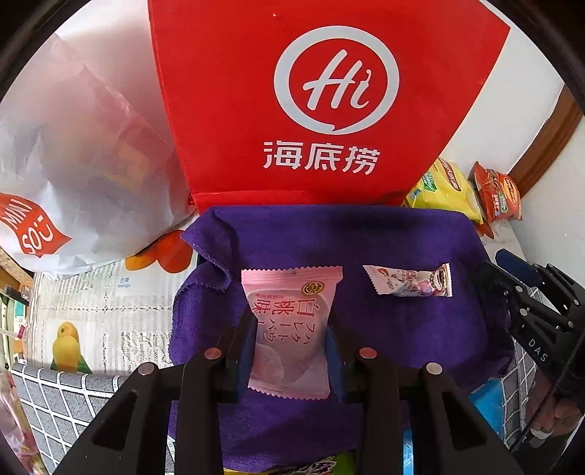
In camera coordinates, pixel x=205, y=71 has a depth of 91 mm.
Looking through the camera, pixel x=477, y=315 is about 193 mm away.
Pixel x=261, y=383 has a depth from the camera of 101 mm.
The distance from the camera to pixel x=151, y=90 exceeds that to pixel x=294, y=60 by 52 mm.
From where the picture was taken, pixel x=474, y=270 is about 215 mm away.
